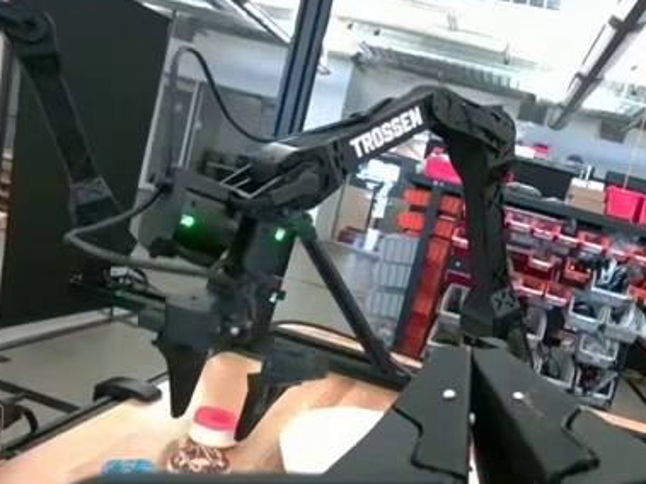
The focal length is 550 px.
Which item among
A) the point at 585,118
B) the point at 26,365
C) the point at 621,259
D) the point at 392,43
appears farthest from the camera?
the point at 392,43

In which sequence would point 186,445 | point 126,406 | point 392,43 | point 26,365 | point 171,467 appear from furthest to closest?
point 392,43, point 26,365, point 126,406, point 186,445, point 171,467

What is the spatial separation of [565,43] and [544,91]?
0.446 metres

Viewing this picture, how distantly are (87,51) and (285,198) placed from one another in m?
2.440

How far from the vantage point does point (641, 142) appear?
4042 mm

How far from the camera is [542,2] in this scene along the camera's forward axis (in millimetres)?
3363

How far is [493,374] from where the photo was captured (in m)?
0.083

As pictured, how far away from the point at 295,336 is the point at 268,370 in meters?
0.358

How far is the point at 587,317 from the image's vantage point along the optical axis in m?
1.972

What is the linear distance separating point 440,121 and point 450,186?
204.4 cm

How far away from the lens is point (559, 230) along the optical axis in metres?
2.082

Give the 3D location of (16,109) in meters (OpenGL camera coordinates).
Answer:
(-1.190, 0.518, -2.408)

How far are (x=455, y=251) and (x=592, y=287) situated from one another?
0.687 metres

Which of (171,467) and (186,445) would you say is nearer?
(171,467)

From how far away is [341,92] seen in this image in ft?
15.140

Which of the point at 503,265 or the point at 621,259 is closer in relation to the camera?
the point at 503,265

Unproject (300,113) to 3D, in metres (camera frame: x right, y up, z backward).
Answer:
(-0.026, 0.178, -0.784)

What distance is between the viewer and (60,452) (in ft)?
1.551

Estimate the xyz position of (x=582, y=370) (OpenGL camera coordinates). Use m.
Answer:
(1.022, -0.508, -2.019)

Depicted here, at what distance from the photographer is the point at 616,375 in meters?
2.002

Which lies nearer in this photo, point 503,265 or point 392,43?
point 503,265

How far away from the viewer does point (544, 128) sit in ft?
13.862

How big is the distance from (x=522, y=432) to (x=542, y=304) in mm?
2179
